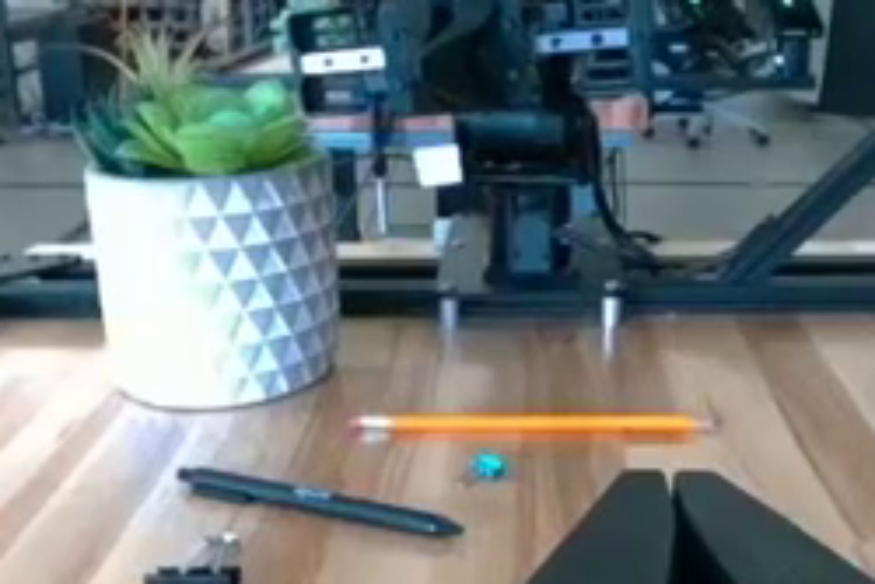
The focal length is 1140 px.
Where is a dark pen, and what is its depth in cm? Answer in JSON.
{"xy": [222, 484], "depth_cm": 52.5}
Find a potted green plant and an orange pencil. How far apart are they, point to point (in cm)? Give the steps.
Potted green plant: at (208, 166), depth ≈ 57.9 cm
Orange pencil: at (411, 424), depth ≈ 59.7 cm
Gap in the image plane ≈ 16.8 cm
Depth gap = 59.7 - 57.9 = 1.8 cm
Straight-line distance = sqrt(gap in the image plane^2 + depth gap^2) = sqrt(16.8^2 + 1.8^2) = 16.9 cm
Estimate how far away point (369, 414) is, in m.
0.61
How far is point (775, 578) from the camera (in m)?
0.08
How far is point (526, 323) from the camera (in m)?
0.75
